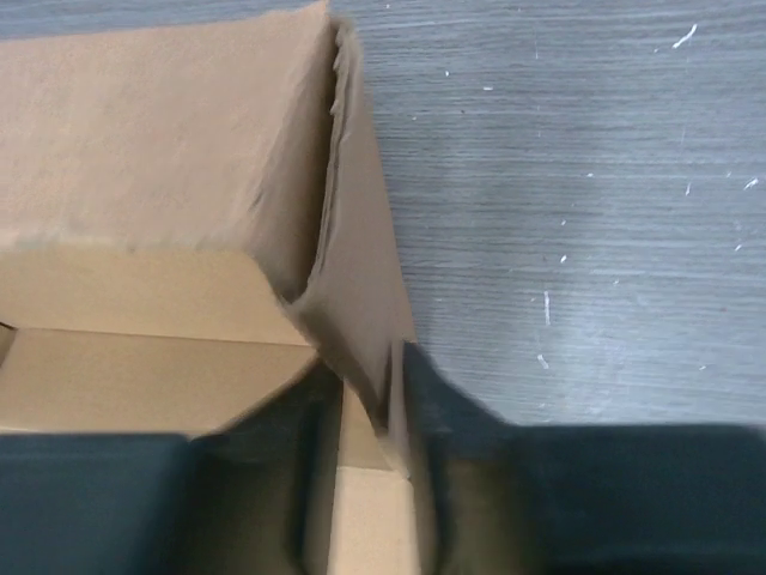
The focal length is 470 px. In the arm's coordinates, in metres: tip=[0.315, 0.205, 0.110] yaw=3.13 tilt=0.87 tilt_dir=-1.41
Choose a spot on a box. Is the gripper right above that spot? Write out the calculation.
Box: pixel (176, 308)
Where the gripper would land: (369, 349)
Error right in the image ≈ -0.105 m
Error up in the image ≈ 0.009 m
Image right, in the arm's axes = (cos(yaw), sin(yaw)) = (cos(3.13), sin(3.13)) = (-1.000, 0.012)
Image up, in the arm's axes = (-sin(yaw), cos(yaw)) = (-0.012, -1.000)
Move = error right × image right + error up × image up = -0.105 × (-1.000, 0.012) + 0.009 × (-0.012, -1.000) = (0.105, -0.010) m
New position = tip + move = (0.315, 0.205) + (0.105, -0.010) = (0.420, 0.195) m
Length of the move = √(0.105² + (-0.010)²) = 0.105 m
Lined up (within 0.02 m)? 0.105 ≥ 0.02, so no
